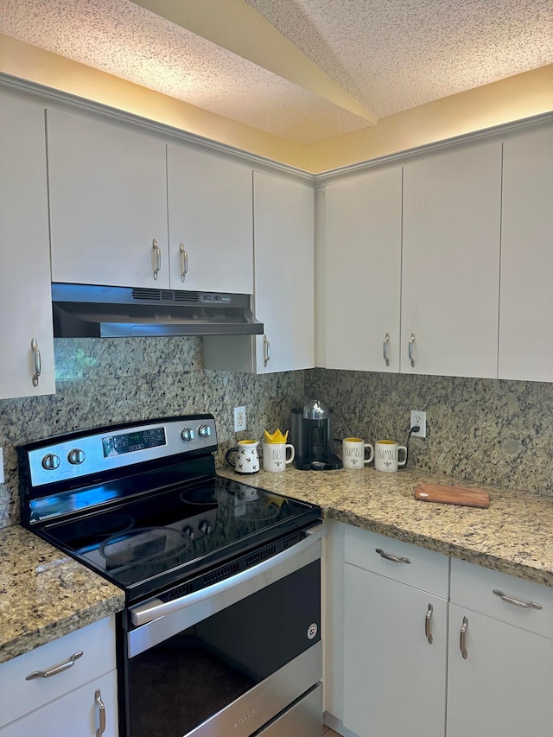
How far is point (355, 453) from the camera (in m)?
2.320
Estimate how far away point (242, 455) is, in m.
2.250
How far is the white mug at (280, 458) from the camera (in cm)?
229.9
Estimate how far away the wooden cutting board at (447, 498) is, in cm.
189.0
